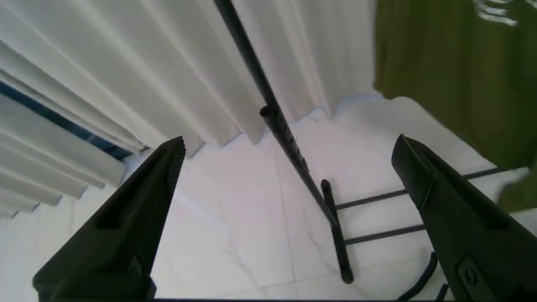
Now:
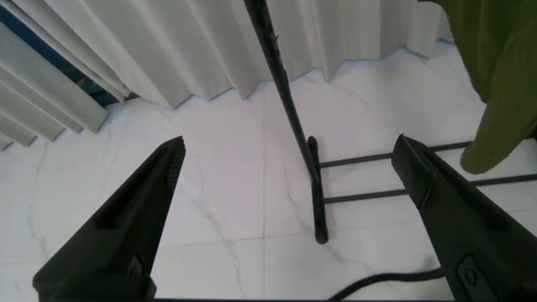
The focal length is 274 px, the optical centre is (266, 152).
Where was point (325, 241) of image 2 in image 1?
[351, 280]
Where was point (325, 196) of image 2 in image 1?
[345, 238]
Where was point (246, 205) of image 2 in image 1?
[273, 251]
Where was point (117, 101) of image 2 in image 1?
[131, 153]
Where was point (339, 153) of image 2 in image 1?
[352, 192]
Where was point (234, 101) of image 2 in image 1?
[245, 146]
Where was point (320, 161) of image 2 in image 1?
[336, 203]
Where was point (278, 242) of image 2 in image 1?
[309, 286]
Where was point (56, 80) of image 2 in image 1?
[77, 146]
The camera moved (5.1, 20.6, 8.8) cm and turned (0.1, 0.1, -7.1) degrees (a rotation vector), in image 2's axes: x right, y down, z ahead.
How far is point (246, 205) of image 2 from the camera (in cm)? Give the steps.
Same point in image 1: (273, 251)
Lens distortion: small
With the camera's turn undone = (273, 251) rotated by (-0.1, -0.1, 7.1) degrees = (260, 252)
Disparity in y = 252 - 205 = 47 px
Pixels from centre = 252 - 152 = 100 px
Depth = (focal length * move down - pixels from centre * move ahead) / disparity = (274 * 20.6 - 100 * 8.8) / 47 = (5644.4 - 880) / 47 = 4764.4 / 47 = 101.4 cm
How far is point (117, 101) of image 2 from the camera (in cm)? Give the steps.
Same point in image 1: (131, 153)
Lens distortion: small
With the camera's turn undone = (131, 153) rotated by (-0.1, -0.1, 7.1) degrees = (131, 137)
Disparity in y = 137 - 101 = 36 px
Pixels from centre = 137 - 152 = -15 px
Depth = (focal length * move down - pixels from centre * move ahead) / disparity = (274 * 20.6 - (-15) * 8.8) / 36 = (5644.4 - (-132)) / 36 = 5776.4 / 36 = 160.5 cm
